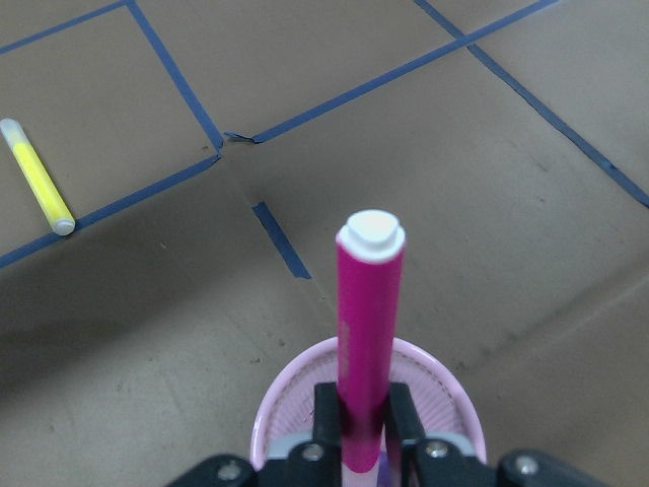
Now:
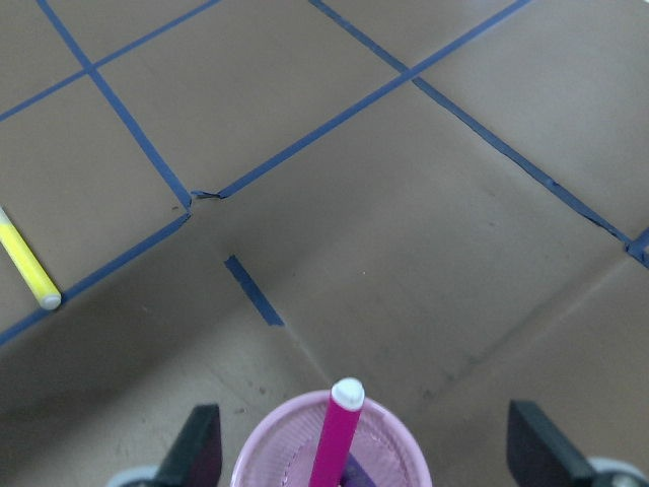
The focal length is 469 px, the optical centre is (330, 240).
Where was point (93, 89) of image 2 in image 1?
[130, 21]
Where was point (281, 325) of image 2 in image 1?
[308, 278]
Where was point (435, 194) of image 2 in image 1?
[484, 163]
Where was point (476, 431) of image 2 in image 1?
[510, 411]
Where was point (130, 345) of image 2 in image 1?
[143, 281]
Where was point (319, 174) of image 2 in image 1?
[362, 129]
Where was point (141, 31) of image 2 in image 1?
out of view
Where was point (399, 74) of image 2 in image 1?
[454, 40]
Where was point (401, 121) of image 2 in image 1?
[452, 86]
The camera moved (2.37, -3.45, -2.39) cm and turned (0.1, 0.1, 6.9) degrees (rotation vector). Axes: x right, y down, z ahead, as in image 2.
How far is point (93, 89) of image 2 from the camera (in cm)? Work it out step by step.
In image 1: (130, 21)
Lens distortion: small
Without the rotation = (130, 21) rotated by (-0.1, -0.1, -6.9) degrees = (104, 47)
Parallax in y = 47 - 89 = -42 px
Pixels from centre = 47 - 240 = -193 px
Depth = (focal length * move down - pixels from centre * move ahead) / parallax = (469 * (-3.45) - (-193) * (-2.39)) / (-42) = (-1618.05 - 461.27) / (-42) = -2079.32 / (-42) = 49.5 cm
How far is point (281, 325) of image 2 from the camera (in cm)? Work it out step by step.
In image 1: (308, 278)
Lens distortion: small
Without the rotation = (308, 278) rotated by (-0.1, -0.1, -6.9) degrees = (312, 281)
Parallax in y = 281 - 325 = -44 px
Pixels from centre = 281 - 240 = 41 px
Depth = (focal length * move down - pixels from centre * move ahead) / parallax = (469 * (-3.45) - 41 * (-2.39)) / (-44) = (-1618.05 - (-97.99)) / (-44) = -1520.06 / (-44) = 34.5 cm
